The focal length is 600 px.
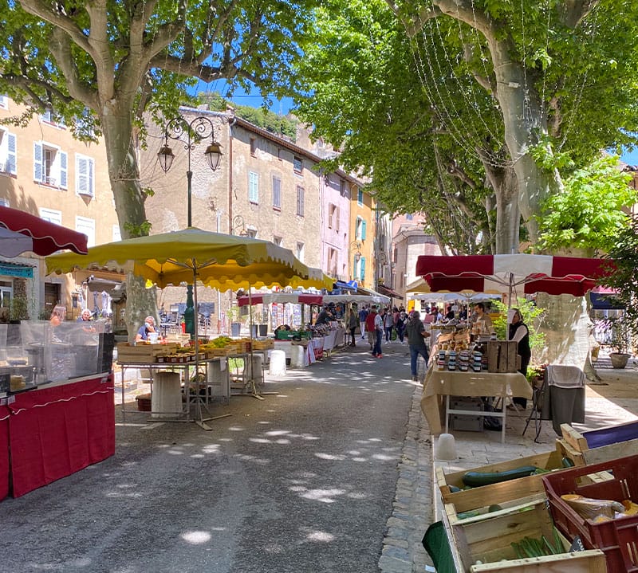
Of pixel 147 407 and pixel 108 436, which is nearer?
pixel 108 436

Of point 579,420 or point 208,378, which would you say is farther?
point 208,378

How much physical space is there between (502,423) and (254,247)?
4.04 m

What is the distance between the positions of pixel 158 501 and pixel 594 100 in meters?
12.5

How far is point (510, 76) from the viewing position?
34.9 ft

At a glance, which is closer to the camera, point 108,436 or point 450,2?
point 108,436

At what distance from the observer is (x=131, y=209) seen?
1220cm

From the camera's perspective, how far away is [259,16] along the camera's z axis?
12.8m

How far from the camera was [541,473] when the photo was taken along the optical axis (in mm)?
3342

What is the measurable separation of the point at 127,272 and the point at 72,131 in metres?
6.86

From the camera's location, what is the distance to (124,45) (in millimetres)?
11992

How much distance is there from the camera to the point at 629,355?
727 inches

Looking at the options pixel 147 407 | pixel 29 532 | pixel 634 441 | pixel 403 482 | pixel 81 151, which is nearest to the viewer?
pixel 634 441

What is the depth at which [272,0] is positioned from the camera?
12.6 m

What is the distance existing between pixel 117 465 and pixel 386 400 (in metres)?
5.87

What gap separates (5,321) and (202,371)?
556cm

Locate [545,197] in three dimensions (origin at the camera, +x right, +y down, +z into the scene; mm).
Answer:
(3964, -1566, 10484)

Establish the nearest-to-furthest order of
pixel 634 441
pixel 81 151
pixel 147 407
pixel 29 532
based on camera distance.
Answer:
1. pixel 634 441
2. pixel 29 532
3. pixel 147 407
4. pixel 81 151

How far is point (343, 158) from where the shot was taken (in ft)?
65.8

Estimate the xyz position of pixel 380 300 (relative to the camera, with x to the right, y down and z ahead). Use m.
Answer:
(2.93, 0.68, 28.36)

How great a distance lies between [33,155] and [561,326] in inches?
784

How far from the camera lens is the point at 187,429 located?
26.9ft

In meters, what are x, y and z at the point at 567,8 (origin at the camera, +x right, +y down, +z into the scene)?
(4.68, -5.24, 11.26)
